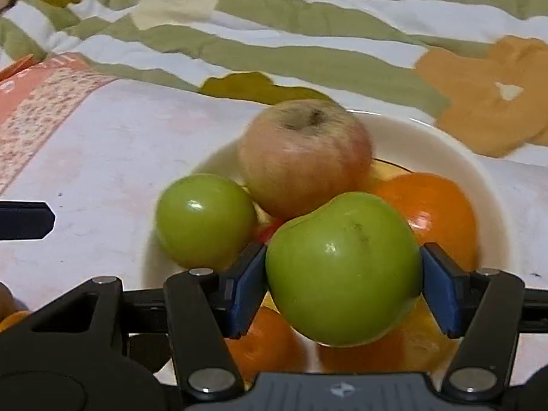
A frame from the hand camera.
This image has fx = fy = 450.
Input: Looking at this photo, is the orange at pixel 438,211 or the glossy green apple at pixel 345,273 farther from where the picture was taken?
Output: The orange
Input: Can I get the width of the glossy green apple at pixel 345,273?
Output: 1.8 inches
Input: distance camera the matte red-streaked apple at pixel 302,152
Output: 8.5 inches
